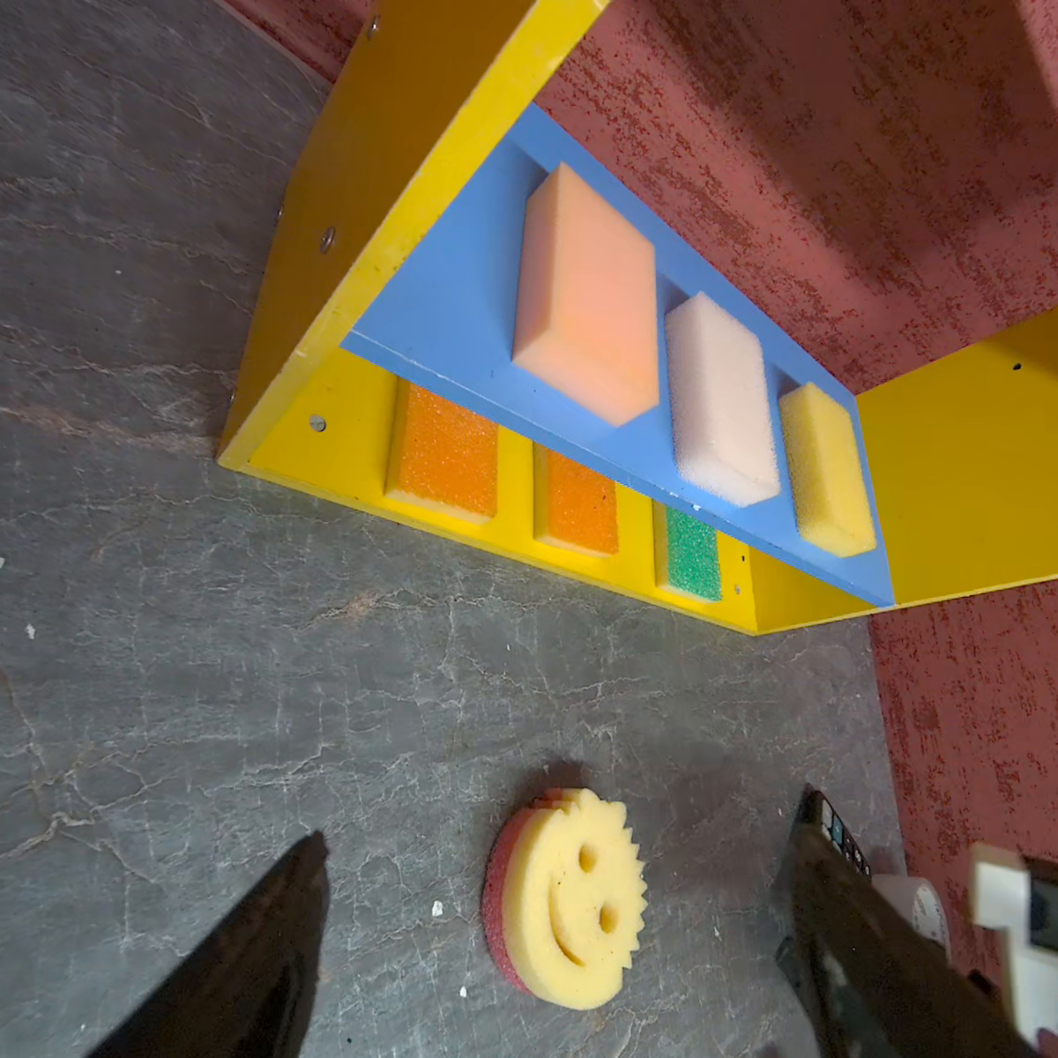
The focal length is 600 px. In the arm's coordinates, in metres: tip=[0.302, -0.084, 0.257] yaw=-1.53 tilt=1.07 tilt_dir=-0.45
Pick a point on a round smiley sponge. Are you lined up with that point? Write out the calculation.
Round smiley sponge: at (561, 887)
Spot straight below the gripper: (182, 830)
Offset right in the picture ≈ 0.192 m
Offset up in the picture ≈ -0.032 m
Picture right, in the arm's axes = (cos(yaw), sin(yaw)) = (cos(-1.53), sin(-1.53)) = (0.041, -0.999)
Picture up, in the arm's axes = (-sin(yaw), cos(yaw)) = (0.999, 0.041)
Move = offset right × picture right + offset up × picture up = 0.192 × (0.041, -0.999) + (-0.032) × (0.999, 0.041) = (-0.024, -0.193) m
Target = tip + move = (0.302, -0.084) + (-0.024, -0.193) = (0.278, -0.277) m
Length of the move = √((-0.024)² + (-0.193)²) = 0.194 m
Lined up (within 0.02 m)? 0.194 ≥ 0.02, so no
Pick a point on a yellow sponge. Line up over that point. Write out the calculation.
Yellow sponge: at (831, 501)
Spot straight below the gripper: (182, 830)
Offset right in the picture ≈ 0.322 m
Offset up in the picture ≈ 0.190 m
Picture right, in the arm's axes = (cos(yaw), sin(yaw)) = (cos(-1.53), sin(-1.53)) = (0.041, -0.999)
Picture up, in the arm's axes = (-sin(yaw), cos(yaw)) = (0.999, 0.041)
Move = offset right × picture right + offset up × picture up = 0.322 × (0.041, -0.999) + 0.190 × (0.999, 0.041) = (0.203, -0.314) m
Target = tip + move = (0.302, -0.084) + (0.203, -0.314) = (0.505, -0.398) m
Length of the move = √(0.203² + (-0.314)²) = 0.374 m
Lined up to begin with (within 0.02 m)? 0.374 ≥ 0.02, so no
